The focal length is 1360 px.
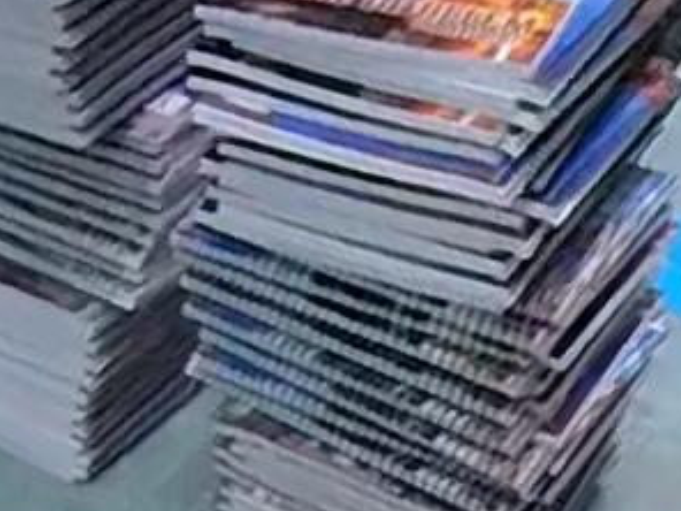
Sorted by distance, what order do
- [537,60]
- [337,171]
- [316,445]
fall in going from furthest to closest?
[316,445] → [337,171] → [537,60]

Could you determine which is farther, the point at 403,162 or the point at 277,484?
the point at 277,484

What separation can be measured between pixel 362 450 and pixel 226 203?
141 mm

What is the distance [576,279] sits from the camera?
2.020ft

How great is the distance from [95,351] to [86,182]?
9.7 centimetres

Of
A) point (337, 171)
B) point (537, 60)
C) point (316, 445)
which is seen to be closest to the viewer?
point (537, 60)

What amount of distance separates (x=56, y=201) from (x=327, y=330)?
0.672 ft

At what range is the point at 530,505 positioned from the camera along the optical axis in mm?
642

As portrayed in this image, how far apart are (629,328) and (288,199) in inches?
7.84

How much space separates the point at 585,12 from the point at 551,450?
20.6cm

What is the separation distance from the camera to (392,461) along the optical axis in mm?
667

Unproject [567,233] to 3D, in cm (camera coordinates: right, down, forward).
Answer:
(10.2, -1.0, 60.4)

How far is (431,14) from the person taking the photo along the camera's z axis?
0.57 metres

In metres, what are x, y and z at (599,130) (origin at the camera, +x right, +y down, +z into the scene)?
(0.119, -0.058, 0.618)

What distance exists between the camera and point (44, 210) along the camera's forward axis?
2.615ft

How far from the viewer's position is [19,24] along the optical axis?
2.748 ft

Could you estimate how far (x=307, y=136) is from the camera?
60.2 cm

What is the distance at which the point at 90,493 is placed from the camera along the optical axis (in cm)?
85.2

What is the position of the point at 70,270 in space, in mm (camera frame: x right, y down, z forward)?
(-155, 9, 796)

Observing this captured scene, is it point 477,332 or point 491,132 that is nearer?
point 491,132

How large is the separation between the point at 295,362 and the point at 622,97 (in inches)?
8.38

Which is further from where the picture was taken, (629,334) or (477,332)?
(629,334)

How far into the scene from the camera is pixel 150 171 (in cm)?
73.3
